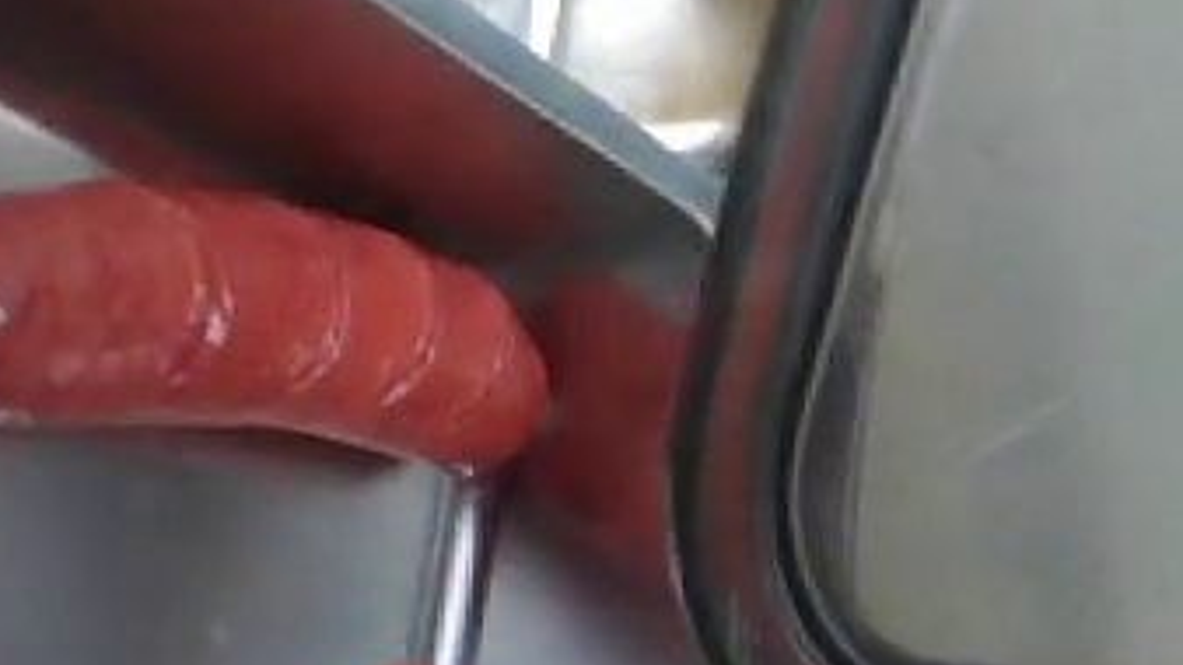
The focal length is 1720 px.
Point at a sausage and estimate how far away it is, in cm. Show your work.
Location: (103, 299)
Edges: (195, 425), (217, 191)
Apparent size = √((217 − 195)² + (425 − 191)²) = 235 px
Actual size ≈ 2.9 cm
Depth = focal length × actual size ÷ apparent size = 1720 × 2.9 ÷ 235 = 21.2 cm
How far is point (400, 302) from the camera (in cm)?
23.2
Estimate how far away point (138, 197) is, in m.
0.203
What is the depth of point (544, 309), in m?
0.258
